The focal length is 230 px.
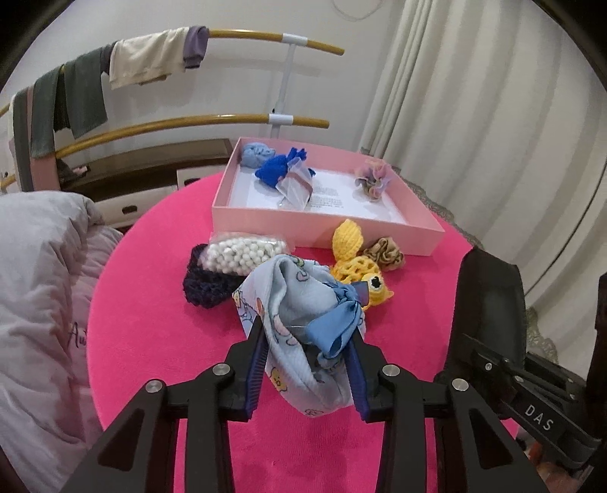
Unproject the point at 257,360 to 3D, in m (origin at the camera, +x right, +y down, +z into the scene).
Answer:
(-0.017, 0.039, 0.091)

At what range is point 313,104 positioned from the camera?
1.47m

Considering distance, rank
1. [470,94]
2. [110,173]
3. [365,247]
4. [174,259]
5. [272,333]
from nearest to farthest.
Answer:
[272,333] < [174,259] < [365,247] < [470,94] < [110,173]

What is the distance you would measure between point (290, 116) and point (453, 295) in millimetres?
1239

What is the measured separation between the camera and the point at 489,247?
3.095 ft

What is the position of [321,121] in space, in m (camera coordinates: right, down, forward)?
(0.120, -0.835, 1.231)

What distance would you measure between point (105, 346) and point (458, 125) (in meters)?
1.51

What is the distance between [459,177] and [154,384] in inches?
56.45

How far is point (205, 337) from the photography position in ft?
0.62

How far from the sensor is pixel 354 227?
0.25 meters

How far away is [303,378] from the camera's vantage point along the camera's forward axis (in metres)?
0.10

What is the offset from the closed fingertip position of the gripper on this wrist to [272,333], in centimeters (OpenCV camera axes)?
(-1.3, -0.3, -2.1)

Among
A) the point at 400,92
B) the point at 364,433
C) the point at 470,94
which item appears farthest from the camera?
the point at 400,92

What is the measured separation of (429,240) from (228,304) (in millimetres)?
272

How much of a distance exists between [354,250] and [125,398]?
0.25 metres

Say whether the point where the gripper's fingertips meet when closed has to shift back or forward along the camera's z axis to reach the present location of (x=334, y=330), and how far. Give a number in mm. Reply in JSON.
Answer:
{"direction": "back", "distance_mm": 24}

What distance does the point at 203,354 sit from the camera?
0.582ft

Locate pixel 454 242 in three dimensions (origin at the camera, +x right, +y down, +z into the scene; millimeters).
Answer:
(299, -44, 400)

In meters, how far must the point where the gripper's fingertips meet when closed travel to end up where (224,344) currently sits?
0.09

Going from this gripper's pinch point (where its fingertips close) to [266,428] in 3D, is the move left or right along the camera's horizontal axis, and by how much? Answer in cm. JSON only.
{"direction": "left", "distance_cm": 2.5}

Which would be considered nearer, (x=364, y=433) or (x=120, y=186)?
(x=364, y=433)

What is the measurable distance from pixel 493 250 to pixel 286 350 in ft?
4.12

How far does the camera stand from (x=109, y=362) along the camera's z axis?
0.471 feet

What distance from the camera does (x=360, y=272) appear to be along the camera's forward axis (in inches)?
8.32

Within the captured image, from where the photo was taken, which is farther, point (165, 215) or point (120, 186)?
point (120, 186)

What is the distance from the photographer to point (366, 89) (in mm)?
1465

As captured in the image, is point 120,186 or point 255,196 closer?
point 255,196
